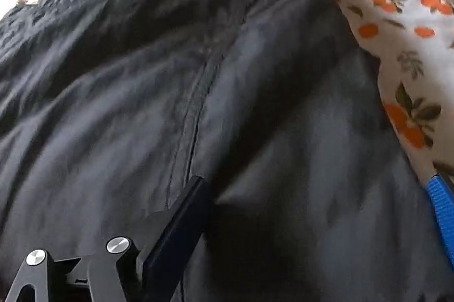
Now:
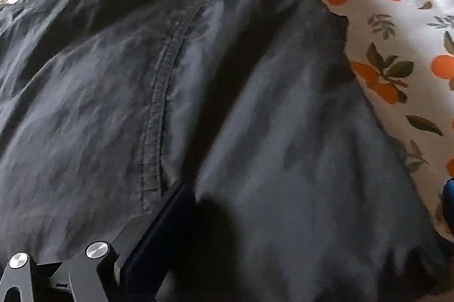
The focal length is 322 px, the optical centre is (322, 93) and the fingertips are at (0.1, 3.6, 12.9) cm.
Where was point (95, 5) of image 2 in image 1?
[123, 24]
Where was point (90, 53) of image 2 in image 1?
[120, 78]
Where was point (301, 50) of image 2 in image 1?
[334, 88]
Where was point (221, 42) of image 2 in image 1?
[254, 73]
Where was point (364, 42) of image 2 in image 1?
[394, 81]
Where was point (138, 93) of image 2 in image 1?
[169, 122]
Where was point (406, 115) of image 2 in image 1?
[432, 160]
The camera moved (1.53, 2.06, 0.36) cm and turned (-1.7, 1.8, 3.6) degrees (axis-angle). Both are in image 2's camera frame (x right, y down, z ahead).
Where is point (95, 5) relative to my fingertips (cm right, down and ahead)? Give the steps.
In image 1: (123, 24)
Lens distortion: too large to triangulate
Estimated depth ≈ 20.8 cm
Right of the camera ≈ -18.7 cm
Down from the camera ≈ -7.2 cm
Offset = (right, down, depth) − fingertips = (-18.7, -7.2, 20.8) − (0.1, 3.6, 12.9) = (-18.8, -10.8, 7.9) cm
Would closing now pinch that exact spot? no
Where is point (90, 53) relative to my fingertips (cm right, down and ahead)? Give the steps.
In image 1: (120, 78)
Lens distortion: too large to triangulate
Estimated depth ≈ 17.0 cm
Right of the camera ≈ -15.2 cm
Down from the camera ≈ -2.6 cm
Offset = (right, down, depth) − fingertips = (-15.2, -2.6, 17.0) − (0.1, 3.6, 12.9) = (-15.3, -6.2, 4.1) cm
Would closing now pinch that exact spot? no
